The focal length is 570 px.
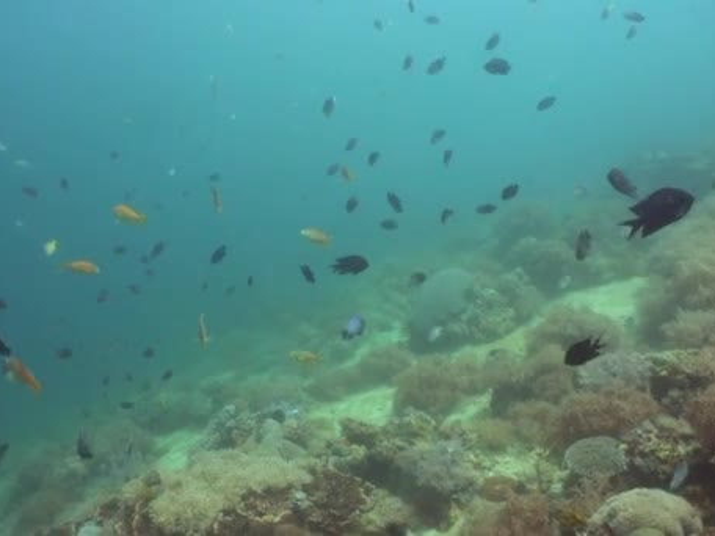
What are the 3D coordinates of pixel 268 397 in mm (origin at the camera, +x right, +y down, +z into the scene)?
(-2631, 3840, 17004)

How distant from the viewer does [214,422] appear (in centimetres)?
1473

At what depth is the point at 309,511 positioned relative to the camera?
267 inches

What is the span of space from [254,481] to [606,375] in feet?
16.7

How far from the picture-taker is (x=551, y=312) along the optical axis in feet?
44.0

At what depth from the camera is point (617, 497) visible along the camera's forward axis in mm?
4872

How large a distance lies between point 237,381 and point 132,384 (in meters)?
8.62

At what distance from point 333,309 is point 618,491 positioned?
21.8 m

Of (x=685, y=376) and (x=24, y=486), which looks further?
(x=24, y=486)

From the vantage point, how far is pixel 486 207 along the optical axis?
473 inches

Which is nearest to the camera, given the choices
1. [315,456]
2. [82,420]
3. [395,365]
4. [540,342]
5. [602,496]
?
[602,496]

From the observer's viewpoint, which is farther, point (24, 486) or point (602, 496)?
point (24, 486)

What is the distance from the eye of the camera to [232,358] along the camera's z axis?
26.0 meters

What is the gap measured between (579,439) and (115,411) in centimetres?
2044

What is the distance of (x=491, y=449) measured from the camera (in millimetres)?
9106

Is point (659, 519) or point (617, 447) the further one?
point (617, 447)

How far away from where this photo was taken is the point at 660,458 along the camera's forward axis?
5947 millimetres

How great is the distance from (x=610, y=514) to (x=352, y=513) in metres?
3.09

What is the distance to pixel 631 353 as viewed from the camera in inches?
335

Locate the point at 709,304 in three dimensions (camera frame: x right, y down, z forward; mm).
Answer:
(7027, 739, 11603)

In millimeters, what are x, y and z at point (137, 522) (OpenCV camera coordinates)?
(-2595, 3002, 6726)

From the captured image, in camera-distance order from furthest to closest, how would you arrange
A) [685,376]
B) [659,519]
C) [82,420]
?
[82,420]
[685,376]
[659,519]

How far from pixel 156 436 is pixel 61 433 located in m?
8.11
